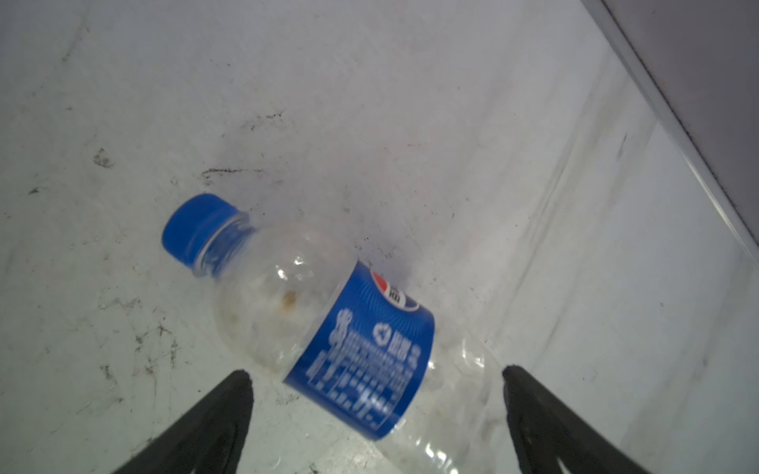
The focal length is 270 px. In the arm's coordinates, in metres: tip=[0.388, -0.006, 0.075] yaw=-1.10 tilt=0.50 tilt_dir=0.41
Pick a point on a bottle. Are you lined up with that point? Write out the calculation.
Bottle: at (428, 427)
Spot straight below the gripper: (372, 376)
Error right in the image ≈ 0.034 m
Error up in the image ≈ -0.056 m
Image right, in the arm's axes = (cos(yaw), sin(yaw)) = (cos(-1.10), sin(-1.10)) = (0.454, -0.891)
Image up, in the arm's axes = (-sin(yaw), cos(yaw)) = (0.891, 0.454)
Move = error right · image right + error up · image up = 0.034 · (0.454, -0.891) + (-0.056) · (0.891, 0.454) = (-0.034, -0.056) m
Goal = tip + move = (0.388, -0.006) + (-0.034, -0.056) = (0.354, -0.062) m
Distance to move = √((-0.034)² + (-0.056)²) = 0.066 m
Lined up (within 0.02 m)? 0.066 ≥ 0.02, so no
